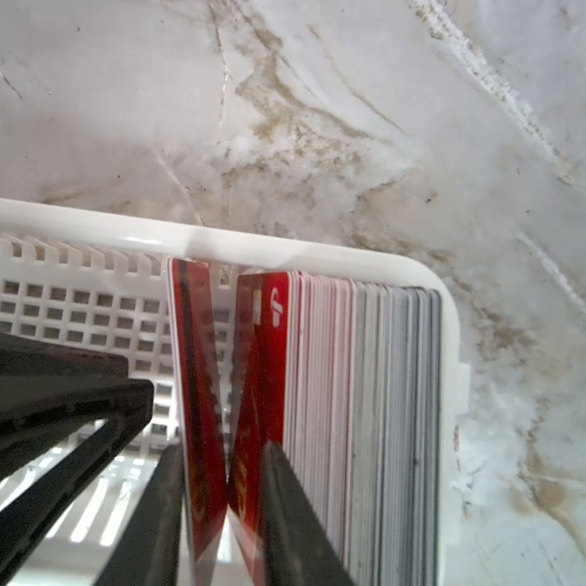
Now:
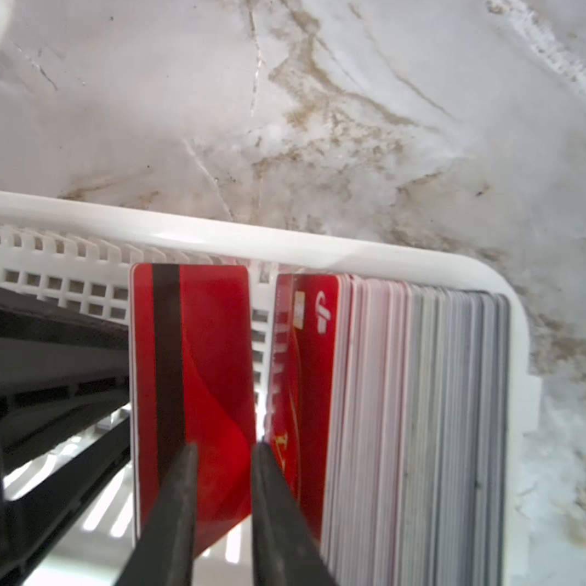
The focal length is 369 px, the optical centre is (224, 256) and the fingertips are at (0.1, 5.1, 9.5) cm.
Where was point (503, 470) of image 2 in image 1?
[437, 446]
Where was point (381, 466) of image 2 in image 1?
[331, 449]
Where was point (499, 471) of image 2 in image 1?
[434, 447]
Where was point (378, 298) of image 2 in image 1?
[325, 293]
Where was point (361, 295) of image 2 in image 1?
[309, 290]
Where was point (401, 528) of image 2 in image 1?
[350, 506]
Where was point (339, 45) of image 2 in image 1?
[300, 62]
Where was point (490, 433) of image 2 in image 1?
[426, 414]
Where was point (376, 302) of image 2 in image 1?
[323, 297]
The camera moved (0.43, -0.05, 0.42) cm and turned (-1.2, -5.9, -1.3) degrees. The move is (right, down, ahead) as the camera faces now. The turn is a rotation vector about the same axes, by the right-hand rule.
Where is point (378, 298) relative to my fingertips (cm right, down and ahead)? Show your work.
In image 1: (325, 293)
Lens distortion: small, but non-square pixels can throw off triangulation
Depth ≈ 8.9 cm
Right of the camera = (x − centre x) × depth / focal length = (378 − 224) × 8.9 / 369 = 3.7 cm
Down from the camera = (y − centre y) × depth / focal length = (298 − 256) × 8.9 / 369 = 1.0 cm
From the fingertips = (right, down, depth) − fingertips = (3.7, 1.0, 8.9) − (0.1, 5.1, 9.5) = (3.6, -4.1, -0.6) cm
Between the fingers? no
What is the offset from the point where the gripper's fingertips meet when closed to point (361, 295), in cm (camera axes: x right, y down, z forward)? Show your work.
In image 1: (309, 290)
Lens distortion: small, but non-square pixels can throw off triangulation
Depth ≈ 9.0 cm
Right of the camera = (x − centre x) × depth / focal length = (361 − 224) × 9.0 / 369 = 3.3 cm
Down from the camera = (y − centre y) × depth / focal length = (295 − 256) × 9.0 / 369 = 1.0 cm
From the fingertips = (right, down, depth) − fingertips = (3.3, 1.0, 9.0) − (0.1, 5.1, 9.5) = (3.2, -4.1, -0.5) cm
Between the fingers? no
